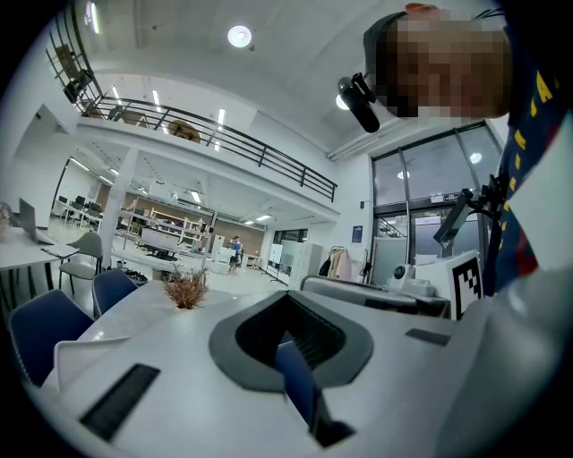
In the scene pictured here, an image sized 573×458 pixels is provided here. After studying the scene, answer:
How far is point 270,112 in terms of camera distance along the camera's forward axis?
330.7 cm

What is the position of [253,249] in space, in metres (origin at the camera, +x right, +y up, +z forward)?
(-1.535, -1.099, 6.723)

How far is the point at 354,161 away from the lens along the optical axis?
396.5 centimetres

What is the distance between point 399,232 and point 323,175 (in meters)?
2.828

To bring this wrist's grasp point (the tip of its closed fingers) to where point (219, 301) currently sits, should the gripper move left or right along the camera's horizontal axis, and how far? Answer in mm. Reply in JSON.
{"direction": "left", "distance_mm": 451}

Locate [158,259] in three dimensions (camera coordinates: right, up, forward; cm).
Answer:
(-256.6, -66.8, 216.9)

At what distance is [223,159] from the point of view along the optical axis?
239.3 centimetres

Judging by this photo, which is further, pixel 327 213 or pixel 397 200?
pixel 327 213

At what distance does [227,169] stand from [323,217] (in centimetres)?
294.0

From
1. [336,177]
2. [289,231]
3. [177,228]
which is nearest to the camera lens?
[177,228]

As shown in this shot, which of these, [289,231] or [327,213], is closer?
[327,213]

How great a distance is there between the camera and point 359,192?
3.613 metres

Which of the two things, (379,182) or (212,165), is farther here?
(379,182)

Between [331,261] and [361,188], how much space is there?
7.497ft

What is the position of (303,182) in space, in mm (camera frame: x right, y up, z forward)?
(572, 1299, 3831)

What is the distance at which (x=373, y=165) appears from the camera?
11.930ft

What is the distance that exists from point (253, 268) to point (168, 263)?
15.380 feet

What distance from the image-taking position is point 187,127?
228.9 centimetres

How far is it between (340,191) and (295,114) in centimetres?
289.6

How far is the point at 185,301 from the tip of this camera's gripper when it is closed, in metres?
0.618

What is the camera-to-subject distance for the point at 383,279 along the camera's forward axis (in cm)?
271.2

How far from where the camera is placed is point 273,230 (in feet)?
22.017

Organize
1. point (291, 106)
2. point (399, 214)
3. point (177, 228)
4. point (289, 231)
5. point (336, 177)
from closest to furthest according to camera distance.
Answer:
point (177, 228) < point (399, 214) < point (291, 106) < point (336, 177) < point (289, 231)

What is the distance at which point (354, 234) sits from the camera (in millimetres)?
3472

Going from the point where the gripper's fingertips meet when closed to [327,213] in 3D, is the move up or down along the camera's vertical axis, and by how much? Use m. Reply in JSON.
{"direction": "up", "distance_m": 0.476}

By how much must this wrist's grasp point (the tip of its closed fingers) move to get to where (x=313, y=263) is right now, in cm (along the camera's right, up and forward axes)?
(92.7, -109.3, 407.3)

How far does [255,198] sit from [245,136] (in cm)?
174.5
